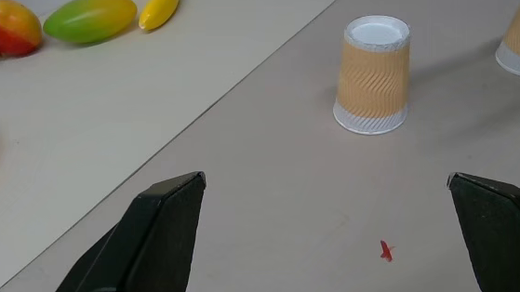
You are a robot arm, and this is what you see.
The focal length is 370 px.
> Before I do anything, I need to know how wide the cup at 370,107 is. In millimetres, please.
57 mm
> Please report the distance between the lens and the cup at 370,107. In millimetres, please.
312 mm
